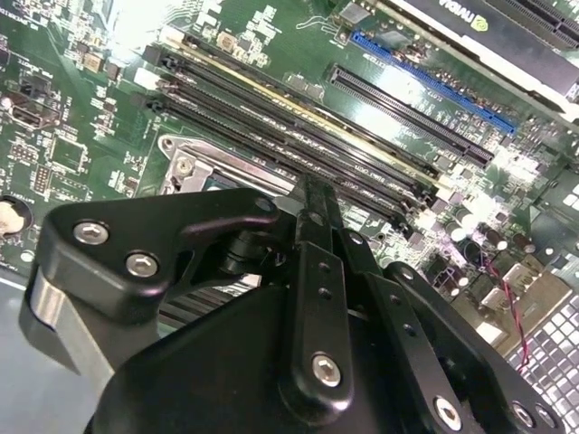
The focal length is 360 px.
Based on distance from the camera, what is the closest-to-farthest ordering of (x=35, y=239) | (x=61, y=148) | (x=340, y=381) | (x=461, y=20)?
(x=340, y=381)
(x=461, y=20)
(x=61, y=148)
(x=35, y=239)

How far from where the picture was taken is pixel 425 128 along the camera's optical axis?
0.171 m

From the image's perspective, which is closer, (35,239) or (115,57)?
(115,57)

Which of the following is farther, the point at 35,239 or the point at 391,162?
the point at 35,239

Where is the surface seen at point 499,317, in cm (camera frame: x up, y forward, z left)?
(-6.0, 20.6, -12.3)

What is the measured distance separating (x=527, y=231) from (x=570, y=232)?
0.91 inches

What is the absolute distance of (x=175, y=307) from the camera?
0.226 m

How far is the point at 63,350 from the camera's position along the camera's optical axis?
2.98 inches

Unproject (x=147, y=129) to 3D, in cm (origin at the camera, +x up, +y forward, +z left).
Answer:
(4.4, 18.3, 7.2)

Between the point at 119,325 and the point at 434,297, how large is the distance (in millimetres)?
89

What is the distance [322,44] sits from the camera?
0.542 ft

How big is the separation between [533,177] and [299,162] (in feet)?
0.414

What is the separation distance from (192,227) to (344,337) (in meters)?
0.044

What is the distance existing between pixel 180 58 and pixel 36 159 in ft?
0.327

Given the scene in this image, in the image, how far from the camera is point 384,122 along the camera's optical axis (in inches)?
7.04

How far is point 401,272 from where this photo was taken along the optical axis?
0.388 feet

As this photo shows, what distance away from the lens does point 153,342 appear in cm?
6.9

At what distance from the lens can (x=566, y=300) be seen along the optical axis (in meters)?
0.178

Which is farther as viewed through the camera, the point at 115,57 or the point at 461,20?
the point at 115,57

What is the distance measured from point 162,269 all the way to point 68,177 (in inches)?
6.21

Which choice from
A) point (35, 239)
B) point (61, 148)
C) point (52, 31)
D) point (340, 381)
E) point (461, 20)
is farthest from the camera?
point (35, 239)

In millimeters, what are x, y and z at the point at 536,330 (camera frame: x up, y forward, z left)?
(-61, 186, -130)

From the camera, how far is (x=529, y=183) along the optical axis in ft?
0.632
